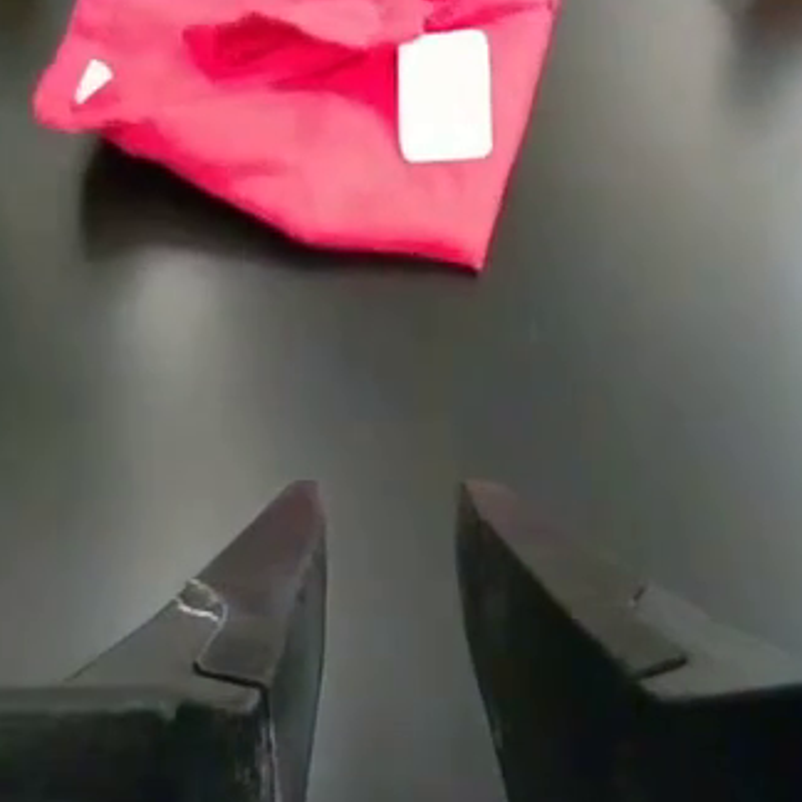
<question>Is the red cloth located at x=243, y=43 positioned to the left or right of the gripper in this frame?</question>
<answer>left</answer>
<question>How much distance separates the camera from the red cloth in centimetres?</question>
<answer>30.6</answer>
